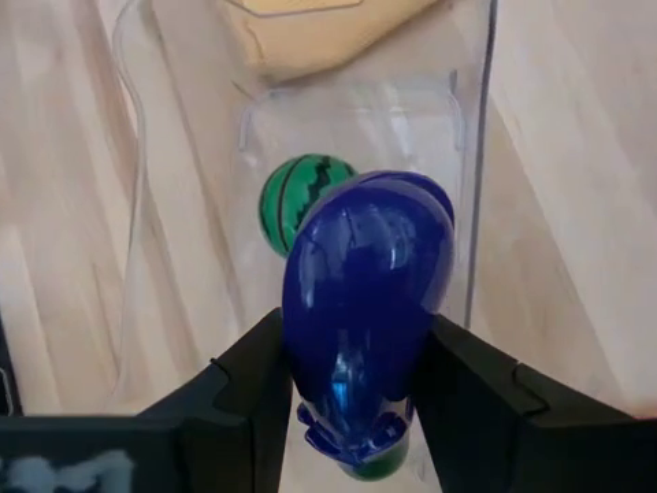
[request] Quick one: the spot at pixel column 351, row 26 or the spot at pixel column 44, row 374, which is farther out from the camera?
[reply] The spot at pixel column 44, row 374
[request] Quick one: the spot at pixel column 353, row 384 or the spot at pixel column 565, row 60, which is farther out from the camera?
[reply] The spot at pixel column 565, row 60
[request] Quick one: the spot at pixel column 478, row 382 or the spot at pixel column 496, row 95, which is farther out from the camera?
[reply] The spot at pixel column 496, row 95
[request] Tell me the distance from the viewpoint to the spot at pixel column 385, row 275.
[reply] Approximately 3.0 inches
